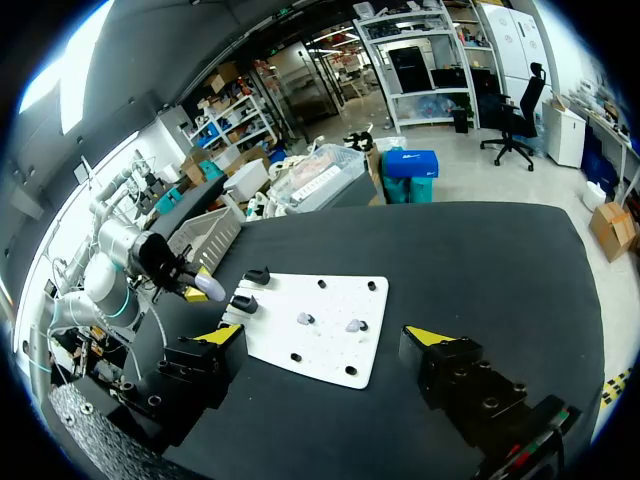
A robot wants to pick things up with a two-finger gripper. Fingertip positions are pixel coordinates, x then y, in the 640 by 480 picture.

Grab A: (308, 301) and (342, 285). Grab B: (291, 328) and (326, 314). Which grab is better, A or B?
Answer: B

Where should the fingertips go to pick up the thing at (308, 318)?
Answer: [[303, 335], [313, 310]]

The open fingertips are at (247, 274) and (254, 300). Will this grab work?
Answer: No

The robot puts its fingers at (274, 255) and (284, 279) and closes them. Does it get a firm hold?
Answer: No

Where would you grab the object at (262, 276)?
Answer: [[256, 268], [264, 293]]

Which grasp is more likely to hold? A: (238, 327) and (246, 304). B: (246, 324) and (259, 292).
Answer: B

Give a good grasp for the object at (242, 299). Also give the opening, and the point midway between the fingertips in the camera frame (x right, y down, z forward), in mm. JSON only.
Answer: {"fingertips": [[231, 309], [264, 312]], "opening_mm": 89, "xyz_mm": [-139, 108, 350]}

